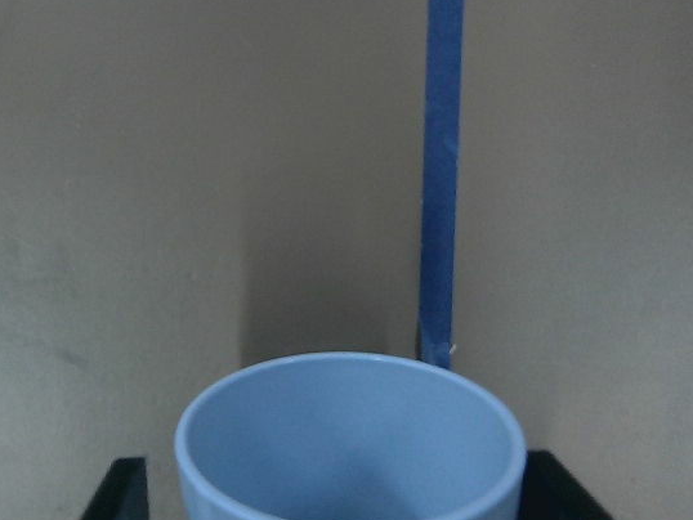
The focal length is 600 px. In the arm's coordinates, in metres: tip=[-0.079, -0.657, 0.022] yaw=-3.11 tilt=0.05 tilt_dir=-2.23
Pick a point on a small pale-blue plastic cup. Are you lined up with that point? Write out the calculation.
Small pale-blue plastic cup: at (313, 455)
Where the gripper would land: (324, 450)
Gap right in the picture ≈ -0.003 m
Gap up in the picture ≈ -0.001 m
Picture right, in the arm's axes = (cos(yaw), sin(yaw)) = (cos(-3.11), sin(-3.11)) = (-1.000, -0.032)
Picture up, in the arm's axes = (-sin(yaw), cos(yaw)) = (0.032, -1.000)
Move = gap right × picture right + gap up × picture up = -0.003 × (-1.000, -0.032) + (-0.001) × (0.032, -1.000) = (0.003, 0.001) m
New position = tip + move = (-0.079, -0.657) + (0.003, 0.001) = (-0.076, -0.656) m
Length of the move = √(0.003² + 0.001²) = 0.003 m
Lined up (within 0.02 m)? 0.003 < 0.02, so yes
